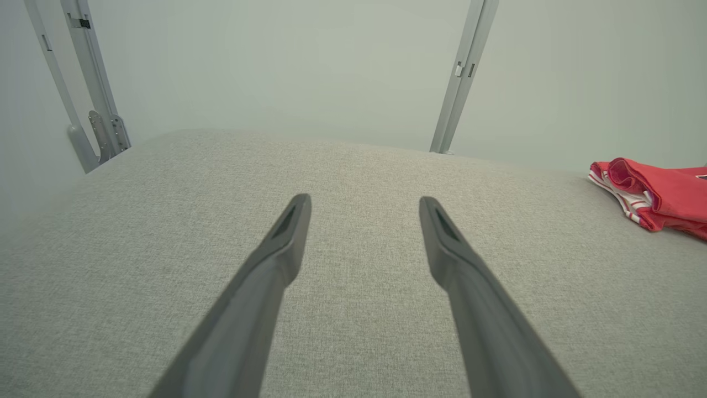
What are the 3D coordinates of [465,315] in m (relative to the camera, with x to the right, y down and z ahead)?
(0.028, 0.032, 0.068)

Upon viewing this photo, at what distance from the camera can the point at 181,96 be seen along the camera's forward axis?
0.74 meters

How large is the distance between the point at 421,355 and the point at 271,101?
0.72 meters

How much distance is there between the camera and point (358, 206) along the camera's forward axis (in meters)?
0.32

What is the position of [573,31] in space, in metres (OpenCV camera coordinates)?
(0.558, -0.405, 0.665)

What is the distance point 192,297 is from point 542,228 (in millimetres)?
380

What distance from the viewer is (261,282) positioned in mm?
67

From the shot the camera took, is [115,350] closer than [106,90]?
Yes

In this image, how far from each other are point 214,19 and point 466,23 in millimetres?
616

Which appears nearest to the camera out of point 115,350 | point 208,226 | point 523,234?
point 115,350

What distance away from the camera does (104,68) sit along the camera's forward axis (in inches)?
27.39

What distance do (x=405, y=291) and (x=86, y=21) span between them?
969mm

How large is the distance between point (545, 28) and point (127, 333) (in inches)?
37.43

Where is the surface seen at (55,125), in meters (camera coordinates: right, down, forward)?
(-0.720, -0.154, 0.609)

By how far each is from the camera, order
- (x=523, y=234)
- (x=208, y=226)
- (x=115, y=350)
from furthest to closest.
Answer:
(x=523, y=234), (x=208, y=226), (x=115, y=350)

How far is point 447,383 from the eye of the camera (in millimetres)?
186

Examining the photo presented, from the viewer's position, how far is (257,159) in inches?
15.39

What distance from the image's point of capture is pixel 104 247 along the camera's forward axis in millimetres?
238

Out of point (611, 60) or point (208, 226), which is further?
point (611, 60)

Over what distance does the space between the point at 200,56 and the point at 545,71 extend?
36.07 inches

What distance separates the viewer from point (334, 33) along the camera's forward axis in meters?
0.66

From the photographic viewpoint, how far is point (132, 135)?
79.4 cm
